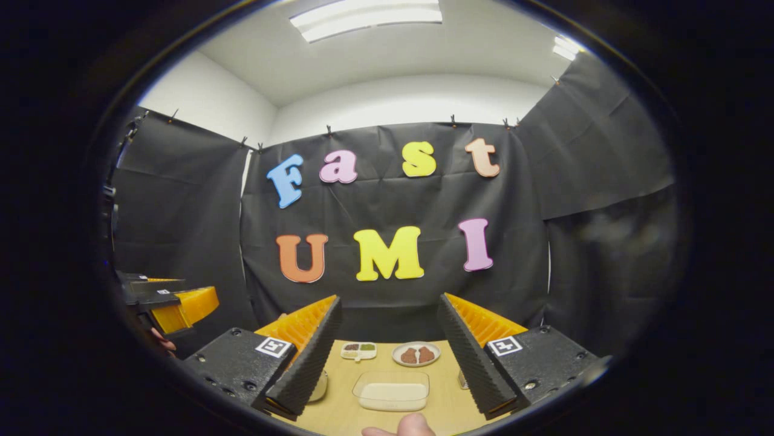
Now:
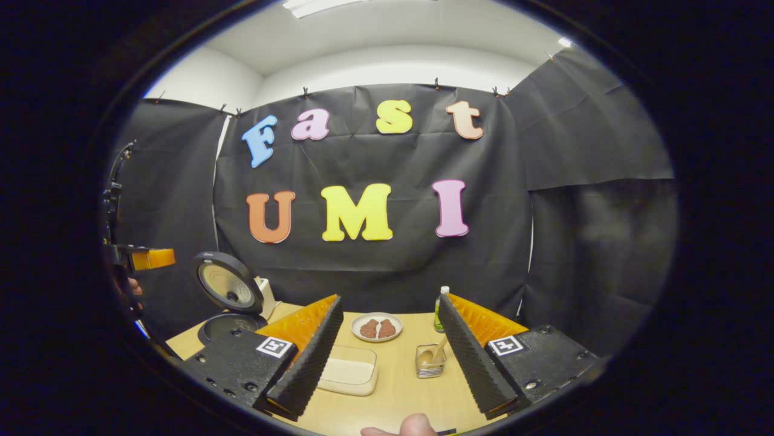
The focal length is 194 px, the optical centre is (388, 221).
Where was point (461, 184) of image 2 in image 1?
[484, 222]
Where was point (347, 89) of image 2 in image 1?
[370, 129]
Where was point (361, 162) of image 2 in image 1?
[390, 206]
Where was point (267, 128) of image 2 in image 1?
[293, 168]
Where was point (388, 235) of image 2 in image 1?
[420, 273]
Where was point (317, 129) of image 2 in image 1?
[346, 172]
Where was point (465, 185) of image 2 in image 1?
[488, 222]
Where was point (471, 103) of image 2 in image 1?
[487, 140]
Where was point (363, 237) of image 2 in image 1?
[396, 276]
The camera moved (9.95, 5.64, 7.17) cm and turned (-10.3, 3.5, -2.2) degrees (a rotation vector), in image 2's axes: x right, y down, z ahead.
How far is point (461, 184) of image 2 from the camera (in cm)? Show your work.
Same point in image 1: (484, 222)
Lens distortion: too large to triangulate
Estimated depth ≈ 93.4 cm
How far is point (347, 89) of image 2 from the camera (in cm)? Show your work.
Same point in image 1: (370, 129)
Lens distortion: too large to triangulate
Estimated depth ≈ 92.2 cm
